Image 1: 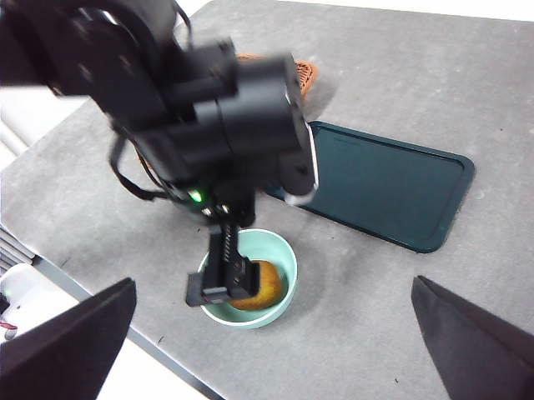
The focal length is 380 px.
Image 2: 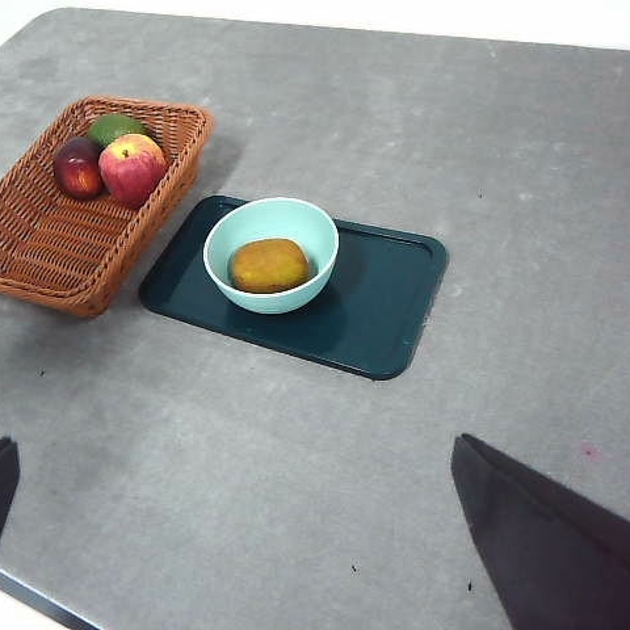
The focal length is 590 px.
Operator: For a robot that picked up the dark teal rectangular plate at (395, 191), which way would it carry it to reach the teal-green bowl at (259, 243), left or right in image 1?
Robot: left
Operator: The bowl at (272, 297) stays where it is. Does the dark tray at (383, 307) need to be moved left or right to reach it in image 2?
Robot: left
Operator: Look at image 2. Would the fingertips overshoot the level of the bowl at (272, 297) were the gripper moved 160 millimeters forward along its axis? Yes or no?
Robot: no
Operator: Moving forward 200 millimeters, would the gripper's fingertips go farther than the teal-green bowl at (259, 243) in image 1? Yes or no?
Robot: no
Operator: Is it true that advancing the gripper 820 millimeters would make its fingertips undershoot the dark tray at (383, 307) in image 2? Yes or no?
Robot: no
